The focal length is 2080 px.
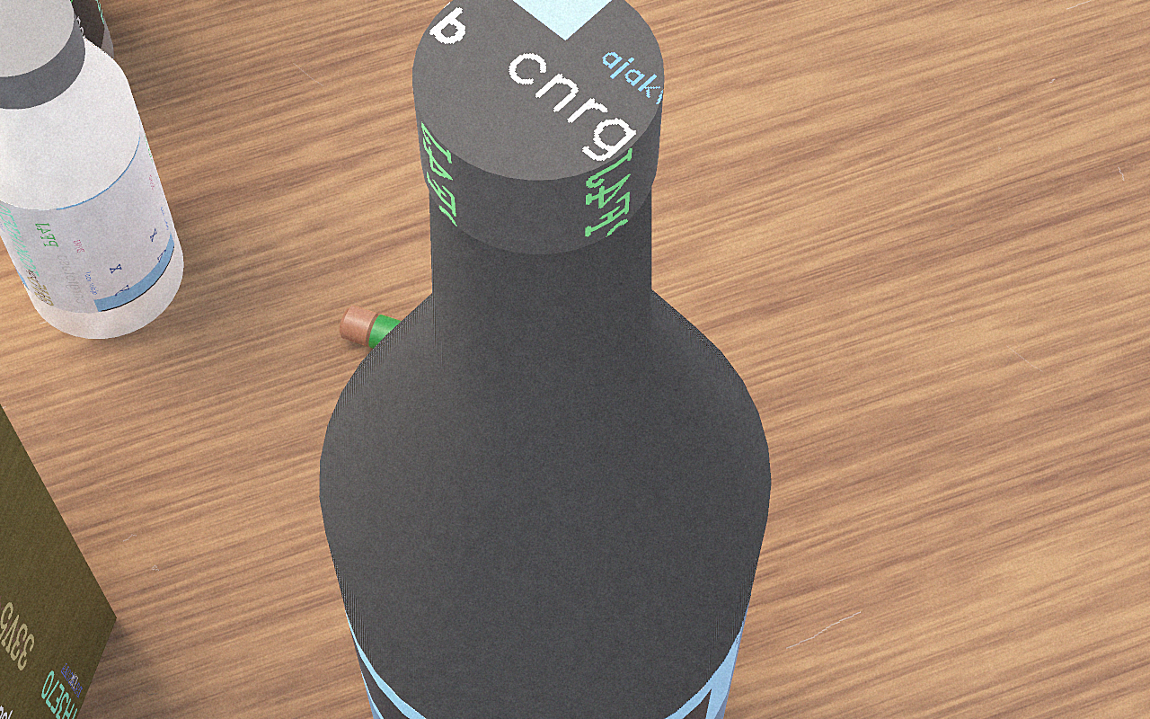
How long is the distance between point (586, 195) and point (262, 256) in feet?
1.145

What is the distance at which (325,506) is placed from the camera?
0.344 meters

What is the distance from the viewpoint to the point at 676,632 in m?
0.333

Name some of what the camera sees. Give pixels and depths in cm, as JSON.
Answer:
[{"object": "bottle", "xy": [544, 405], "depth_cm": 29.1}]

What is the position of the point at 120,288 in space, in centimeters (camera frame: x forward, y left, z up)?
(55.1, 12.0, 1.9)

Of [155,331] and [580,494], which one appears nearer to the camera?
[580,494]

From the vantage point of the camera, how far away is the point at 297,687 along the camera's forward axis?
1.723 ft

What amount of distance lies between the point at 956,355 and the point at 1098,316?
0.042 m

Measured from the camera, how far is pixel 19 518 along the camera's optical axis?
44.8 cm

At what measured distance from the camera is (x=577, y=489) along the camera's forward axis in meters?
0.305

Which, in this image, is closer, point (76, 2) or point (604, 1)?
point (604, 1)

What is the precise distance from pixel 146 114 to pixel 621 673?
0.326 m

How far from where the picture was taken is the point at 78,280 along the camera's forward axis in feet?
1.777

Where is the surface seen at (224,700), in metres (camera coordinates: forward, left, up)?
(0.524, 0.088, -0.086)

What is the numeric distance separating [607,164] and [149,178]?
1.029 feet

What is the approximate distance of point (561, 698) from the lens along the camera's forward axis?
1.106 feet

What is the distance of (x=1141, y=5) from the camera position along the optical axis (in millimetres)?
625

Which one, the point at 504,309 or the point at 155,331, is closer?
the point at 504,309
